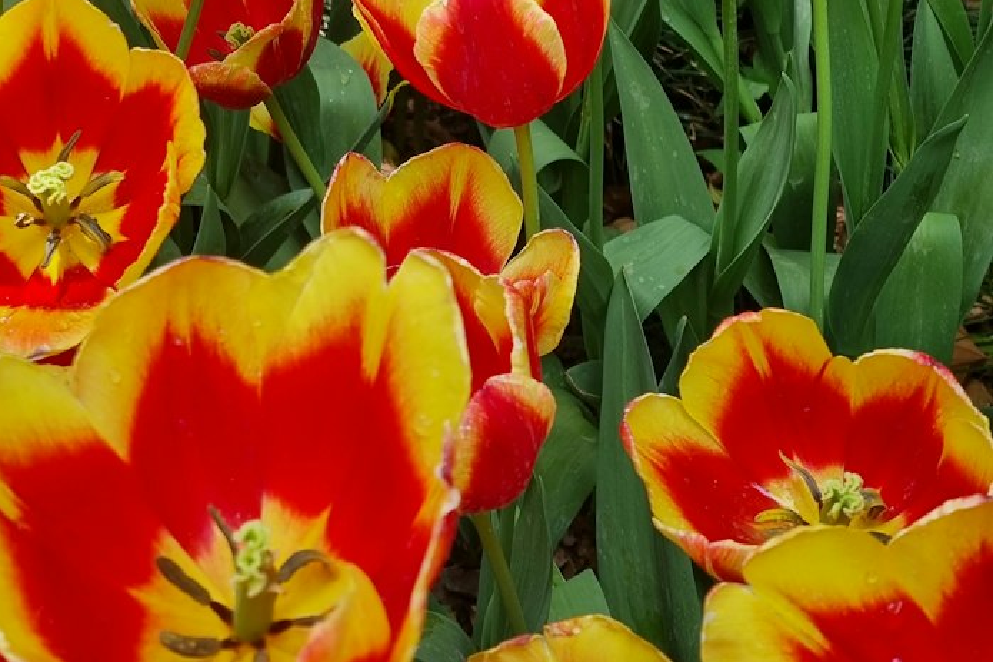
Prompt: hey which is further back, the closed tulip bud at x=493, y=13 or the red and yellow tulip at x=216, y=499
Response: Measured from the camera, the farther of the closed tulip bud at x=493, y=13 and the red and yellow tulip at x=216, y=499 is the closed tulip bud.

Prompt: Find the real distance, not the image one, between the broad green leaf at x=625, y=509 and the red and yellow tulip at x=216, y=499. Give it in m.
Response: The segment joining the broad green leaf at x=625, y=509 and the red and yellow tulip at x=216, y=499 has a length of 0.189 m.

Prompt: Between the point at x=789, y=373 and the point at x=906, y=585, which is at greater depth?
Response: Of the two, the point at x=789, y=373 and the point at x=906, y=585, the farther is the point at x=789, y=373.

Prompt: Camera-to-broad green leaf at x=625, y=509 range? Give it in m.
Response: The distance between the lens and the broad green leaf at x=625, y=509 is 0.658 m.

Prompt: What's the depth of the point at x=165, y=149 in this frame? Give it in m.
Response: Looking through the camera, the point at x=165, y=149 is about 0.620 m away.

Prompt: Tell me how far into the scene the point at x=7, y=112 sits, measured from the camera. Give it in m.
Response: In camera coordinates, the point at x=7, y=112 has a depth of 0.618 m.

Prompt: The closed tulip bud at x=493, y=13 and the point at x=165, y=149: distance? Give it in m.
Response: In the real scene, the closed tulip bud at x=493, y=13 and the point at x=165, y=149 are separated by 0.085 m, point to point.

